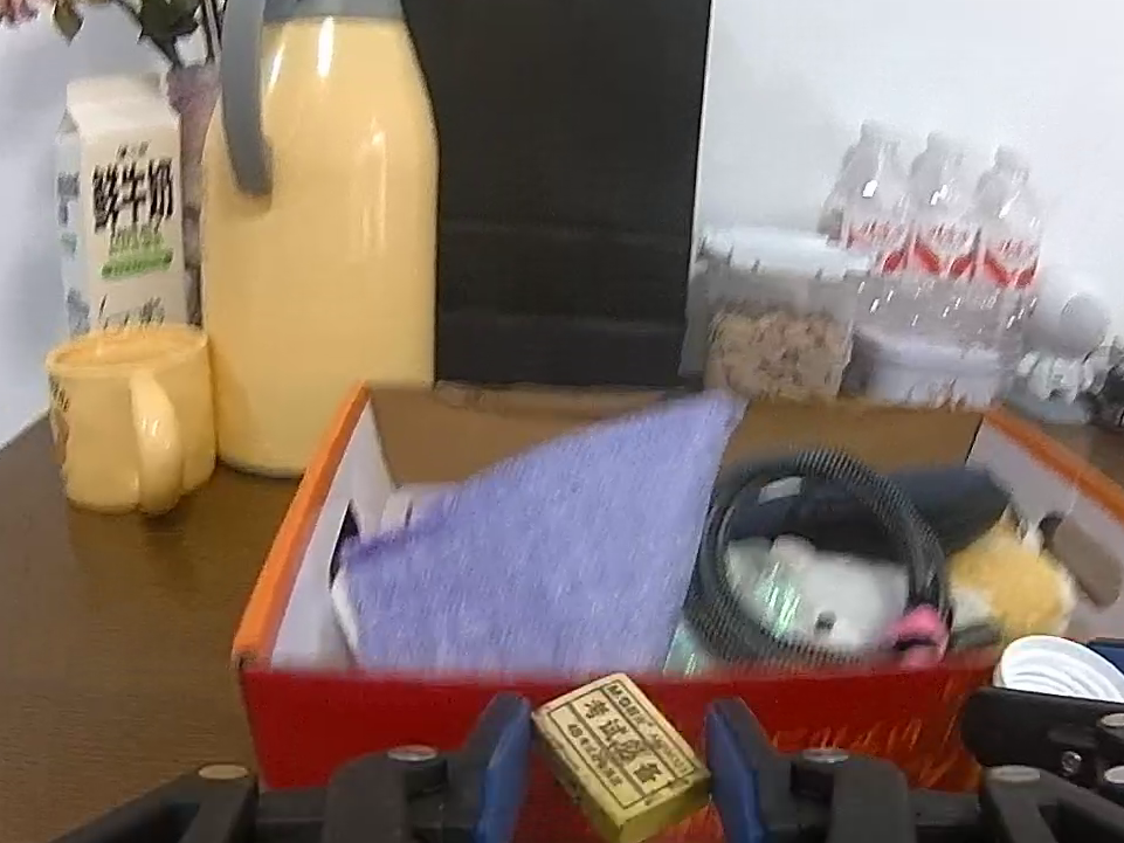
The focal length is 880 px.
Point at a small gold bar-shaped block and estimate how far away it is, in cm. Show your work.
Pixel: (623, 759)
Edge pixels: (571, 793), (669, 721)
Size in the image = sqrt((669 - 571)**2 + (793 - 721)**2) = 122 px
True size ~ 2.1 cm
Distance = focal length * true size / size in the image = 880 * 2.1 / 122 = 15.1 cm
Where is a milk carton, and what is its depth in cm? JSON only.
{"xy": [121, 213], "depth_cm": 46.8}
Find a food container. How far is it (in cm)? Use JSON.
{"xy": [776, 330], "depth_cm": 59.3}
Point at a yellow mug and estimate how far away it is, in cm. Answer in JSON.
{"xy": [132, 423], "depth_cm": 38.7}
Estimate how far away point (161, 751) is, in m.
0.256
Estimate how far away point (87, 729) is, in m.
0.258
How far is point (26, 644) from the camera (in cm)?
29.5
